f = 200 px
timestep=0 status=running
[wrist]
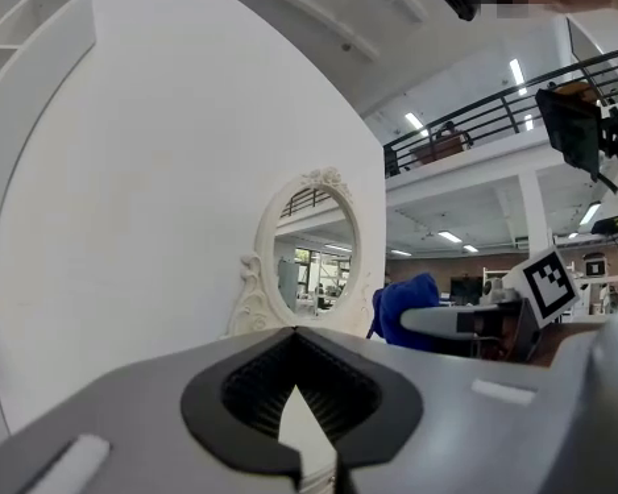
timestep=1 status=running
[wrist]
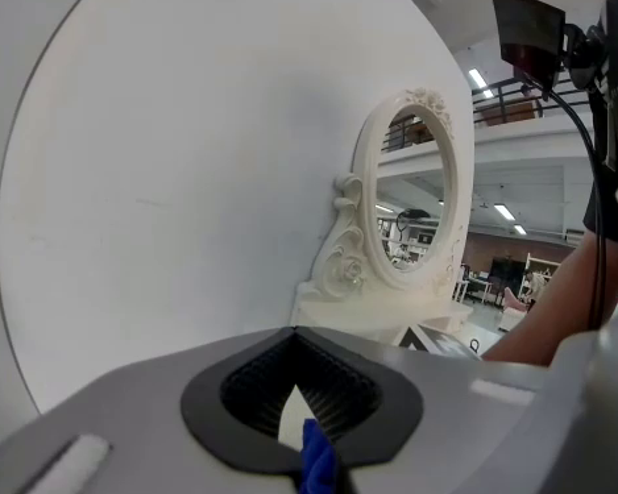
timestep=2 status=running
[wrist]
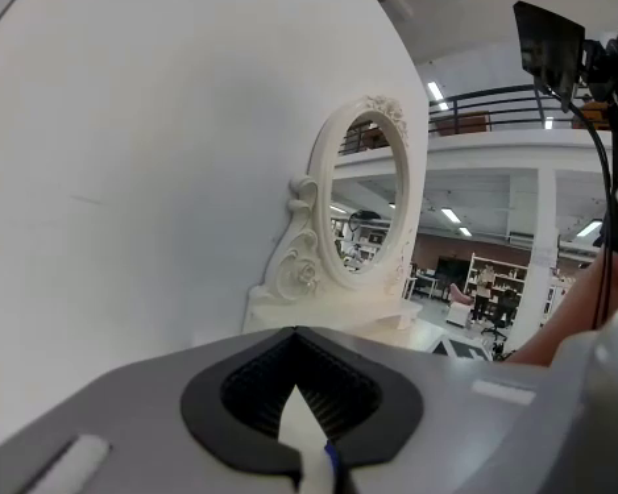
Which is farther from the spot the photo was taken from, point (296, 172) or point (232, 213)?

point (296, 172)

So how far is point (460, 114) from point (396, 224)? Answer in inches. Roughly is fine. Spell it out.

one hundred twenty-five inches

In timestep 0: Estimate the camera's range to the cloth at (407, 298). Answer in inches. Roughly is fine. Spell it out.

eight inches

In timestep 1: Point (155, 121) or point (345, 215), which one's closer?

point (155, 121)

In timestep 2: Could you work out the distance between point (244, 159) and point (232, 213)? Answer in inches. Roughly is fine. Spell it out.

five inches

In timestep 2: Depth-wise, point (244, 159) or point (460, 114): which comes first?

point (244, 159)

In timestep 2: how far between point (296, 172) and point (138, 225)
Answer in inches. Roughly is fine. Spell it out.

fifteen inches

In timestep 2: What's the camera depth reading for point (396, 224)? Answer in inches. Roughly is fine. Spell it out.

thirty-two inches

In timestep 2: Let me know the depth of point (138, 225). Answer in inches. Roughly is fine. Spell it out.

twelve inches

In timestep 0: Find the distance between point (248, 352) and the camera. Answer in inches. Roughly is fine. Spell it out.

three inches

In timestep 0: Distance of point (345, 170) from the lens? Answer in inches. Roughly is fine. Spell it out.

forty inches

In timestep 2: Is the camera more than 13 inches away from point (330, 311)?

yep

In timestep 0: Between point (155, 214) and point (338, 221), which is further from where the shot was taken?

point (338, 221)

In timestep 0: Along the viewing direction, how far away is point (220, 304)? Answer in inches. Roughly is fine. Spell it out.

twenty-four inches

